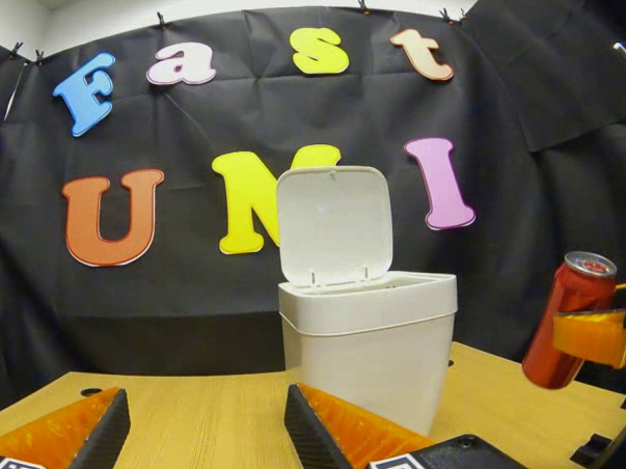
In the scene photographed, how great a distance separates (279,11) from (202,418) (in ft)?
4.640

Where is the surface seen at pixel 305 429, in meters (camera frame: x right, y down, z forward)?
(0.003, 0.087, 0.112)

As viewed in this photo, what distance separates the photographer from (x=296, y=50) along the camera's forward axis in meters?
0.944

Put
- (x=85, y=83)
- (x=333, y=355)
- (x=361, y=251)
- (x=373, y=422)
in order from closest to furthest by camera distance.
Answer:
(x=373, y=422) < (x=333, y=355) < (x=361, y=251) < (x=85, y=83)

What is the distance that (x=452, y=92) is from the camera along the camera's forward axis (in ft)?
3.102

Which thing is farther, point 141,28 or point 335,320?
point 141,28

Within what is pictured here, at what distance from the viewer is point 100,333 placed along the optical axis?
649mm

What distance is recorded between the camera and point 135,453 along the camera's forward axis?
1.063 ft

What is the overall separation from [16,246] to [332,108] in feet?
3.271

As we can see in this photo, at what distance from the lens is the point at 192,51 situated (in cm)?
87.1

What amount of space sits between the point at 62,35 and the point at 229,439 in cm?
153.0

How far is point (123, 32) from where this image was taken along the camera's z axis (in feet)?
2.735

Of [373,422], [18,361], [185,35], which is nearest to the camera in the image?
[373,422]

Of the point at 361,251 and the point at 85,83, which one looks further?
the point at 85,83

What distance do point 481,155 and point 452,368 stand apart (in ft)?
2.230

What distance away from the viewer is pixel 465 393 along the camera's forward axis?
0.518 metres

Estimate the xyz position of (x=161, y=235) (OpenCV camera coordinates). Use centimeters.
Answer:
(-36.2, -0.2, 73.9)

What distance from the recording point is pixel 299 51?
0.945 meters

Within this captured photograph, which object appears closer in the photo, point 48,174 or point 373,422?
point 373,422

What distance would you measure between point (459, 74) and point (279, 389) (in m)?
1.243

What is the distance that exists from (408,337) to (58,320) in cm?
80.0

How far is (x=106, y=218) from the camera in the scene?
0.714 metres

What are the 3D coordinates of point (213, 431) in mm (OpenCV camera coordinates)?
(-136, 358, 427)
